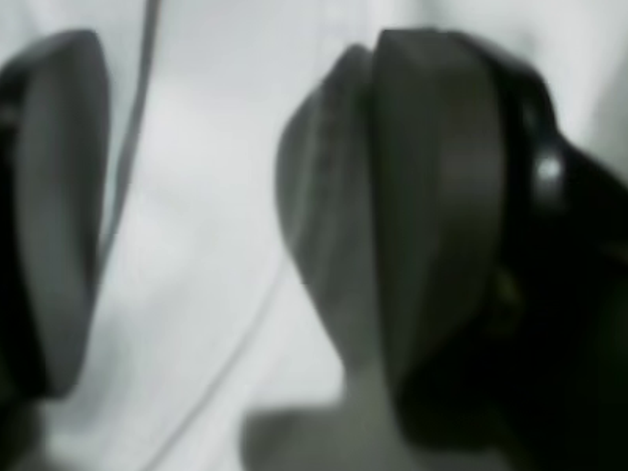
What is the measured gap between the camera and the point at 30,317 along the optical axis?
0.086m

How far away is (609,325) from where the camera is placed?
0.076 meters

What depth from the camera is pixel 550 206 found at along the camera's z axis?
0.265 feet

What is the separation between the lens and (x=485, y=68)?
8.6 cm

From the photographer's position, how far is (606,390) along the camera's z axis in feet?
0.255
